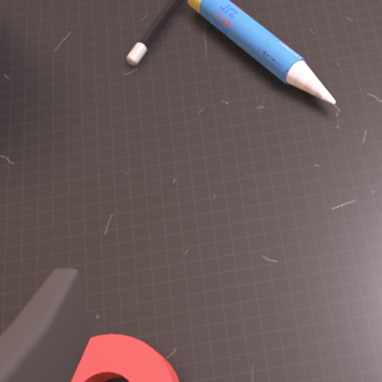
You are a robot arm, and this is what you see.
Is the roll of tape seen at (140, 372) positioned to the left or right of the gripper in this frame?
Left.
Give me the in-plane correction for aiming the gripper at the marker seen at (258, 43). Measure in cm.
Left: 0.8cm / up: 0.4cm.
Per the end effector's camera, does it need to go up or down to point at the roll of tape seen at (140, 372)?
Down.
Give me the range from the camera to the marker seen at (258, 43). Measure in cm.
36.0cm.
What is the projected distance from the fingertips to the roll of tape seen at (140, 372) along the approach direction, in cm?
11.5cm.
